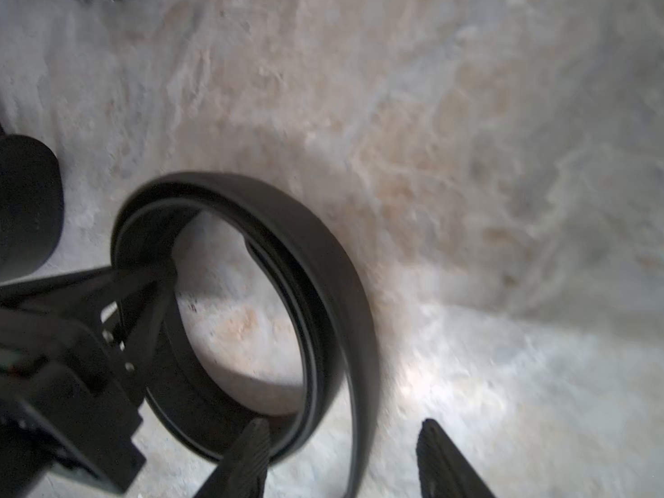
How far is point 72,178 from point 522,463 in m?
0.34

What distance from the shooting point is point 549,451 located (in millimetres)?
123

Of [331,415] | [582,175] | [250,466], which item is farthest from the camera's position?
[331,415]

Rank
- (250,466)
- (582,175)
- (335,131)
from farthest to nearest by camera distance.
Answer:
(335,131) > (582,175) > (250,466)

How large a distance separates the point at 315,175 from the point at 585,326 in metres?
0.13

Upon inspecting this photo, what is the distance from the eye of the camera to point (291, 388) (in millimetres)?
183

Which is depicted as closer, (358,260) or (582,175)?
(582,175)

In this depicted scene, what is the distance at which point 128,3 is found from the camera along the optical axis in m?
0.18

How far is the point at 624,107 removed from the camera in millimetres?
95

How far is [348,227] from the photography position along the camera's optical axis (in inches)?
5.77

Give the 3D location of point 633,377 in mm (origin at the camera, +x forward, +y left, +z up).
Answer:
(106, -110, -44)

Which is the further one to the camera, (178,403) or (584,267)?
(178,403)

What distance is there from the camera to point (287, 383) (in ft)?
0.60

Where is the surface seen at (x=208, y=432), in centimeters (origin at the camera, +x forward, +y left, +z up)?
(19.6, 7.9, -11.0)

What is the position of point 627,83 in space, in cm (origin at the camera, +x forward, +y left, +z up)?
(9.3, -9.4, 4.9)

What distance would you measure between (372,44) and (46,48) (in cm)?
24.9

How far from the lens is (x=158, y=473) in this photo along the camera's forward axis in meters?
0.27

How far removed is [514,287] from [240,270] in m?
0.14

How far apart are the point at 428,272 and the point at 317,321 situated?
0.05 meters

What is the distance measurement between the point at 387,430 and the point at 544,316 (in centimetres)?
9.5

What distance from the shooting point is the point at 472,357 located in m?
0.13

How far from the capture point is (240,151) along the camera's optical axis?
6.65 inches
